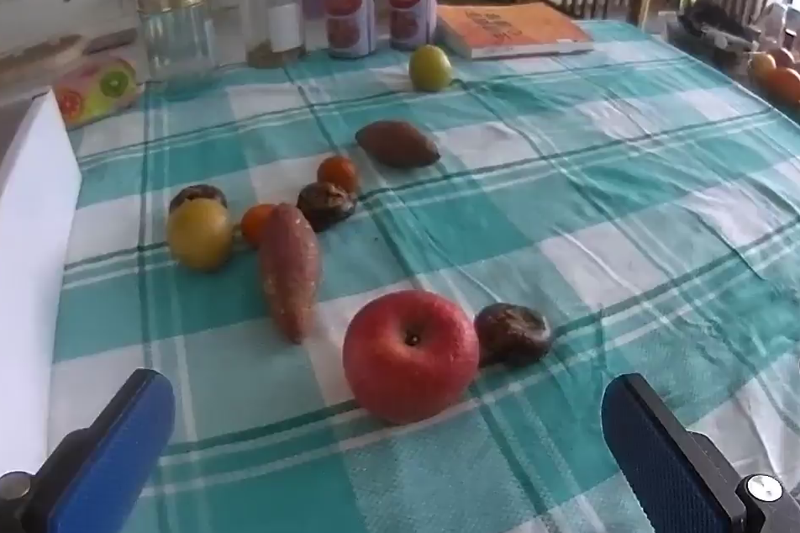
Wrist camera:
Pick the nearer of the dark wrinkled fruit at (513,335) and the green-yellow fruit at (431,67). Looks like the dark wrinkled fruit.
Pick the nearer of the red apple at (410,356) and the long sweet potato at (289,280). Looks like the red apple.
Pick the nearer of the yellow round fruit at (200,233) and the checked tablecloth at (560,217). Looks like the yellow round fruit.
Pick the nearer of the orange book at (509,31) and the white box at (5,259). Looks like the white box.
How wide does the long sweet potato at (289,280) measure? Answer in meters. About 0.037 meters.
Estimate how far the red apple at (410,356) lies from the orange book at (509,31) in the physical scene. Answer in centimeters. It comes to 57.0 centimeters.
